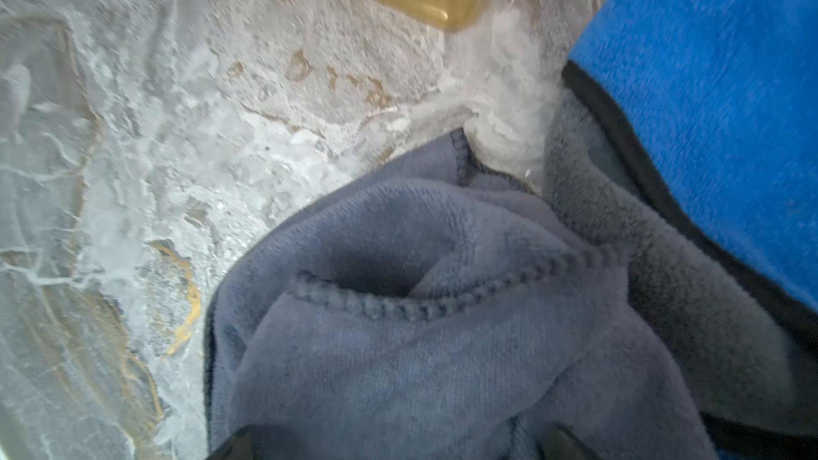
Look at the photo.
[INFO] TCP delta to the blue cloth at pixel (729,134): right 11.5cm, up 7.7cm, forward 5.8cm
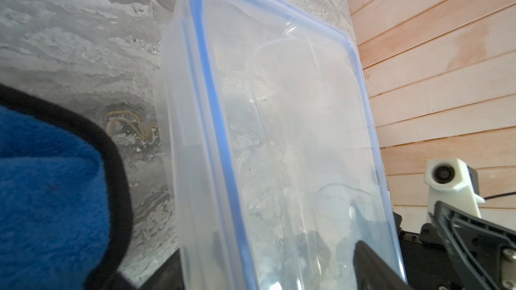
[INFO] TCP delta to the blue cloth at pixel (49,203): left 7.9cm, up 3.8cm, back 1.0cm
